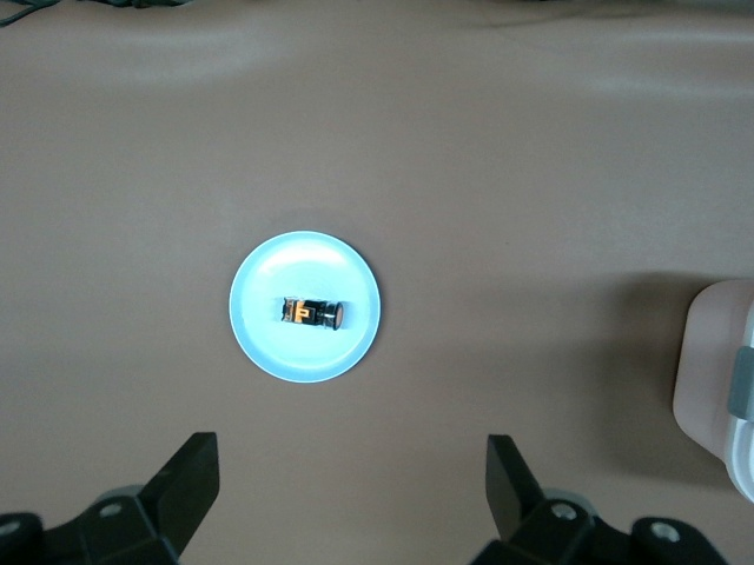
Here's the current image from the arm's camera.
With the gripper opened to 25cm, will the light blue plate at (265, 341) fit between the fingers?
Yes
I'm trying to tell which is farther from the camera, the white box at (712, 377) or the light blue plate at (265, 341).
The light blue plate sits farther back.
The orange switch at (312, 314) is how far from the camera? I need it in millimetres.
It's 538mm away.
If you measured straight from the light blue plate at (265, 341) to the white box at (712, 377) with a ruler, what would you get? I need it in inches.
Around 19.8in.
